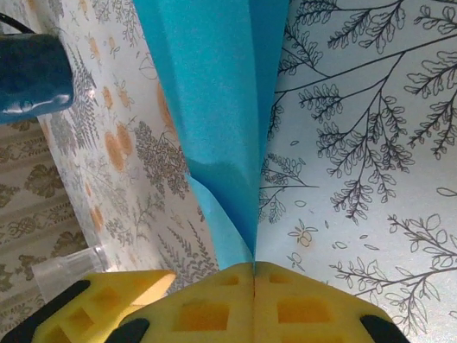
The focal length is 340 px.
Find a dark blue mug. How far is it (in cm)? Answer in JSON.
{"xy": [21, 73], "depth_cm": 32.1}
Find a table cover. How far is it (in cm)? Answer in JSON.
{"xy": [391, 187], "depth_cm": 11.1}
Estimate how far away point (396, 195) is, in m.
0.110
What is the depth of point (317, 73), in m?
0.119
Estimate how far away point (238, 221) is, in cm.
15.2
